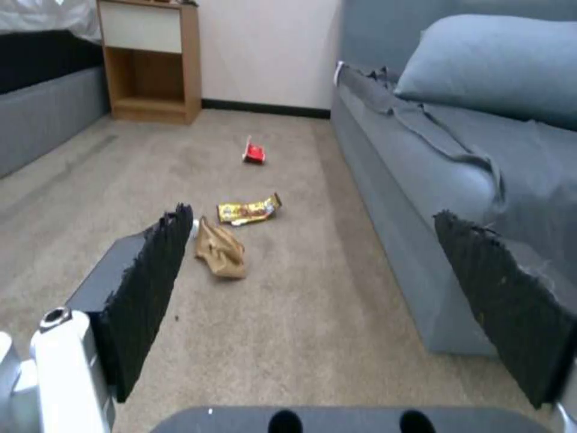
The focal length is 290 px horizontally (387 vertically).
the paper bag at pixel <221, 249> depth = 70.8 cm
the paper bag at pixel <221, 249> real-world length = 16.5 cm
